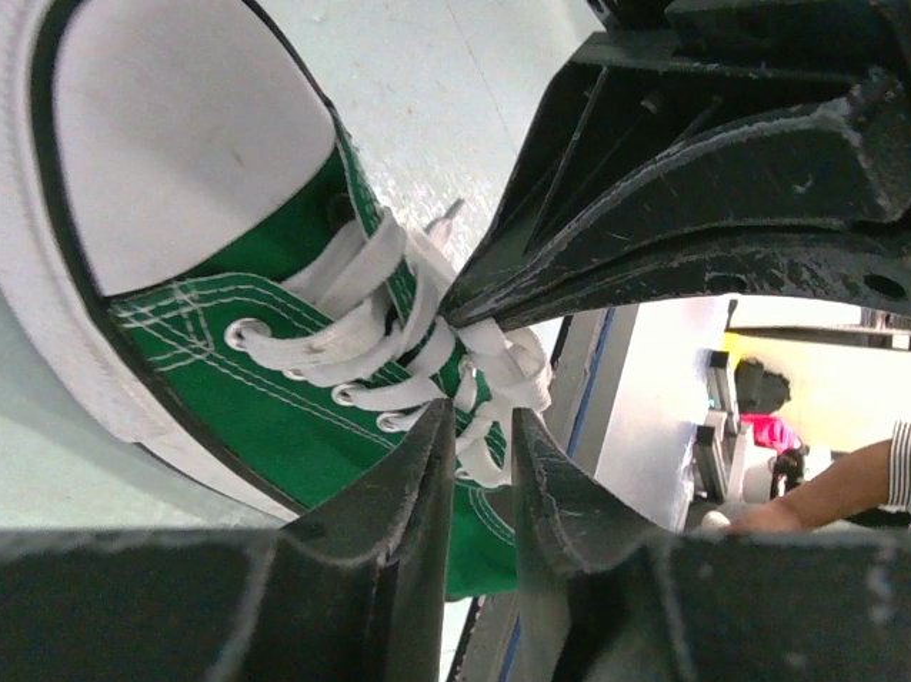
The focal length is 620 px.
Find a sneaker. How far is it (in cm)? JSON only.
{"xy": [222, 291], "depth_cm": 13.1}
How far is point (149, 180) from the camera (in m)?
0.116
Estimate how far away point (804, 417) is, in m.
4.231
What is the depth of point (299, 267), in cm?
14.6
